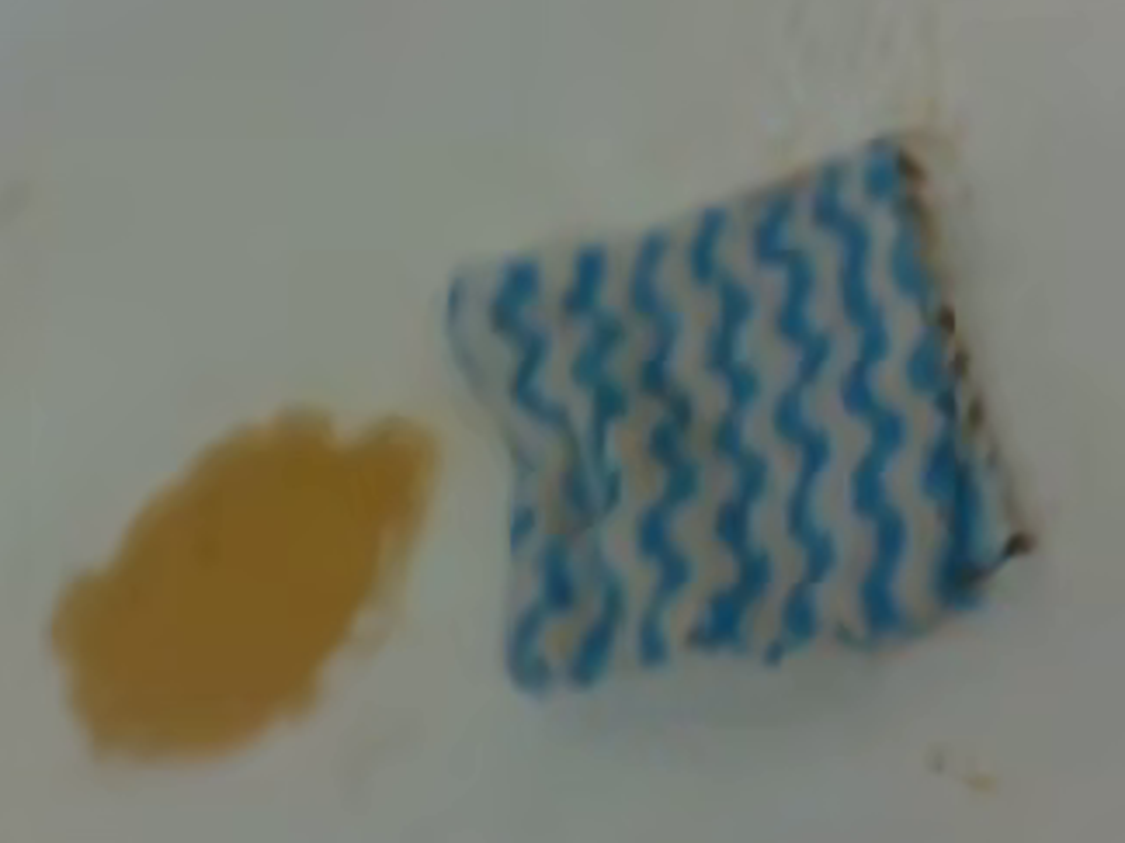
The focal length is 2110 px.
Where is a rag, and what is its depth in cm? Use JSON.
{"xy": [748, 431], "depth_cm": 38.0}
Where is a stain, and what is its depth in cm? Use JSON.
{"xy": [237, 584], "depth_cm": 45.4}
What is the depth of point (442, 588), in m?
0.423
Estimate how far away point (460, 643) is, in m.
0.414
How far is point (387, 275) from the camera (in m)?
0.470
